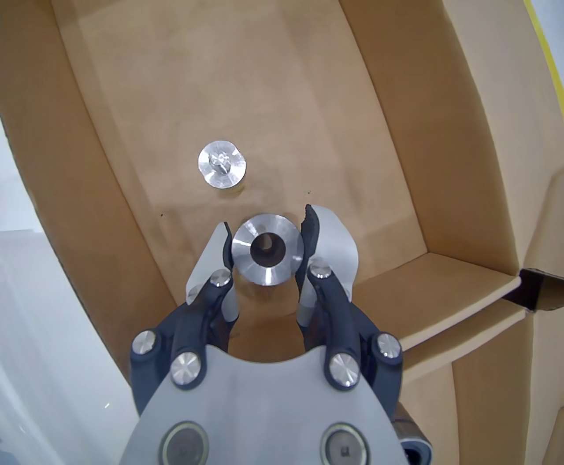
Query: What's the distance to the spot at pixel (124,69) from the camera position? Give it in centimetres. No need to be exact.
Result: 14 centimetres.
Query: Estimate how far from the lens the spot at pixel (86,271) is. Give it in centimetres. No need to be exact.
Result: 10 centimetres.
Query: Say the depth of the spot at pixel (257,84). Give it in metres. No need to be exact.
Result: 0.15 metres.
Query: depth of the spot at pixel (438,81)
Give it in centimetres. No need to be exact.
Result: 11 centimetres.
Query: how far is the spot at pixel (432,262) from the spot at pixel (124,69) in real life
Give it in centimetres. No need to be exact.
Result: 27 centimetres.
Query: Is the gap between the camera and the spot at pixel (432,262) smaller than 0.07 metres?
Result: No.
